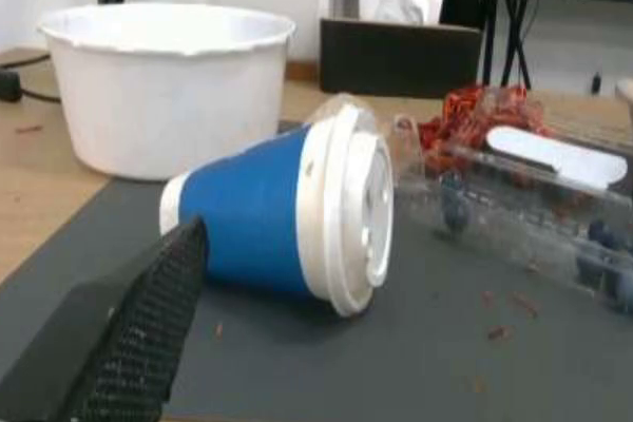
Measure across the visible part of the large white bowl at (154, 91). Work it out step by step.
Actual span ≈ 18.2 cm
Opposite edges: (59, 91), (282, 91)
Span in pixels = 282 - 59 = 223 px
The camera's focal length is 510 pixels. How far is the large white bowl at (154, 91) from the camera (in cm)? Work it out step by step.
Depth = focal length * actual span / span in pixels = 510 * 18.2 / 223 = 41.6 cm
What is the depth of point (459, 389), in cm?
25.1
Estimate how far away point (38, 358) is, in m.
0.076
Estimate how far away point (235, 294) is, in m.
0.304
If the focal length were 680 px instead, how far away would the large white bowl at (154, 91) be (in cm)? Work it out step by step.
Depth = focal length * actual span / span in pixels = 680 * 18.2 / 223 = 55.5 cm
